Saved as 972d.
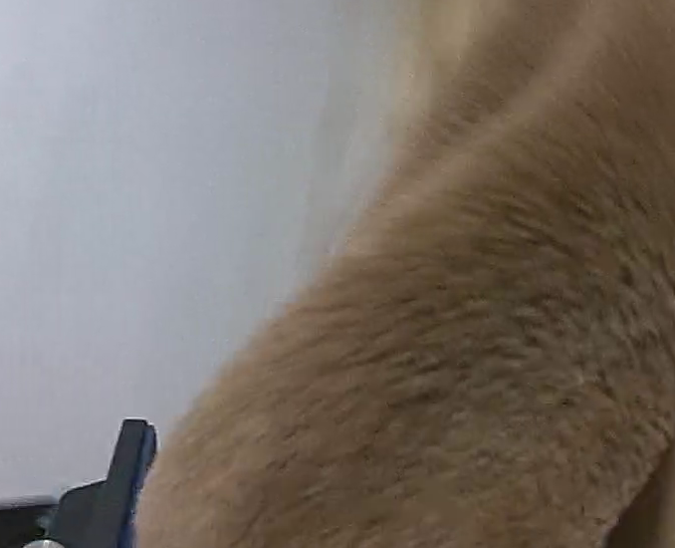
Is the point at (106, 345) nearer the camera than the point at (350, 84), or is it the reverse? the point at (106, 345)
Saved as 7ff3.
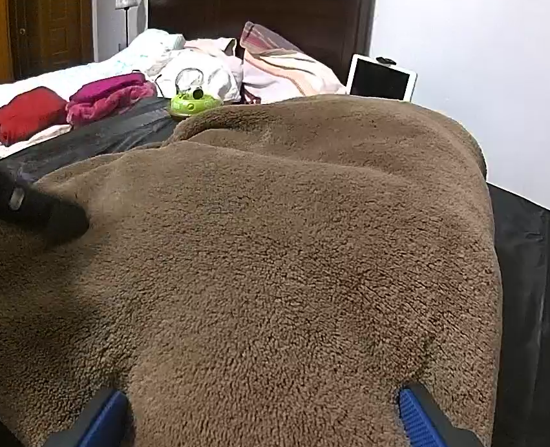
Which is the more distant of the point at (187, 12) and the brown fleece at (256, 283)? the point at (187, 12)
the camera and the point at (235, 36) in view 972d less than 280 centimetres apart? yes
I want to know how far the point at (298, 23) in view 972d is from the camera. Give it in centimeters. 144.2 centimetres
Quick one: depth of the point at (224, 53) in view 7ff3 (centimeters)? 158.8 centimetres
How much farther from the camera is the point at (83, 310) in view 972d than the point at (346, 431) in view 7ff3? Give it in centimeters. 105.7 centimetres
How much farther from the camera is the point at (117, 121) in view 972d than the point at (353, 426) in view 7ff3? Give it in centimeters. 107.5 centimetres
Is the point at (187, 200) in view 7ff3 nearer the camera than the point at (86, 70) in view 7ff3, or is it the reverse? the point at (187, 200) in view 7ff3
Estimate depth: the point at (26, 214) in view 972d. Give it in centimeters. 106.4 centimetres
